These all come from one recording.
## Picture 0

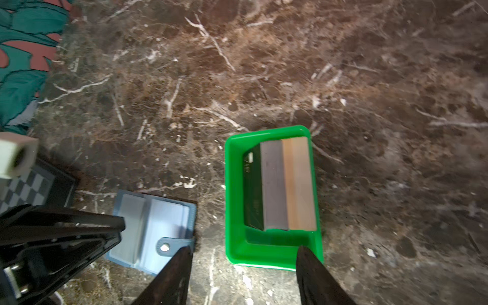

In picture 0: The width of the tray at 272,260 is 0.10 m.
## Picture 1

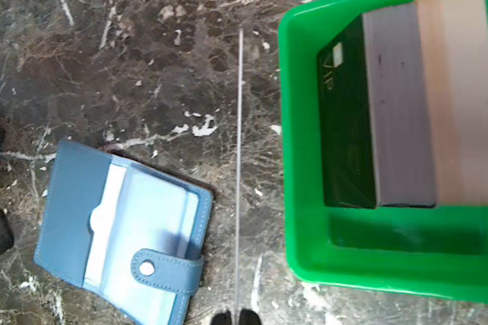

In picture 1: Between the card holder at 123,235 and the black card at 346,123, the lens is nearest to the black card.
